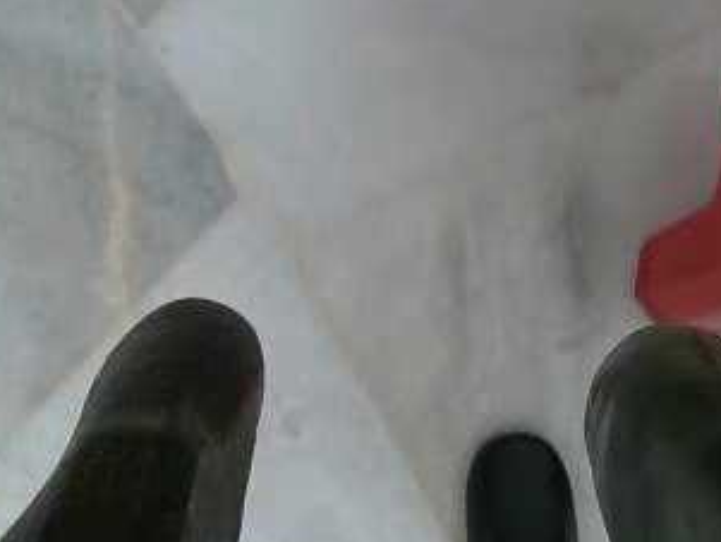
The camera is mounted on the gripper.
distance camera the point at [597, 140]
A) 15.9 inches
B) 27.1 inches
B
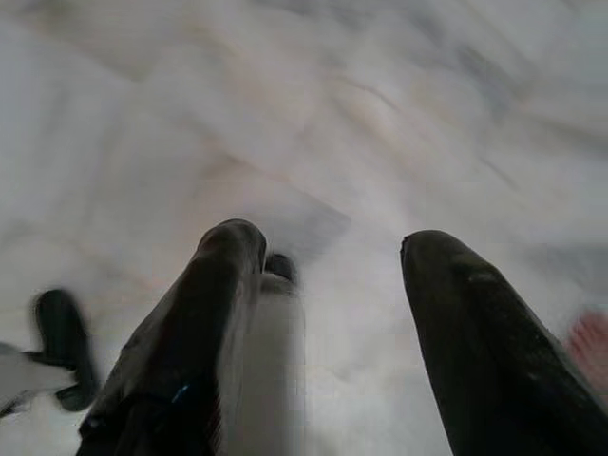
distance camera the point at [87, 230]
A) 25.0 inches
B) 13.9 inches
A
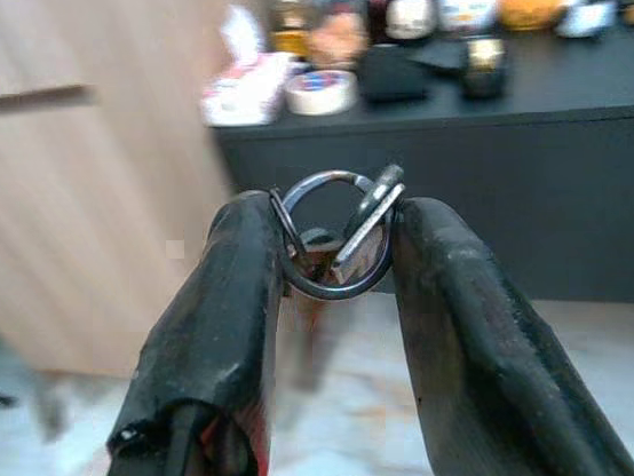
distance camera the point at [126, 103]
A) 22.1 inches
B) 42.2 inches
A
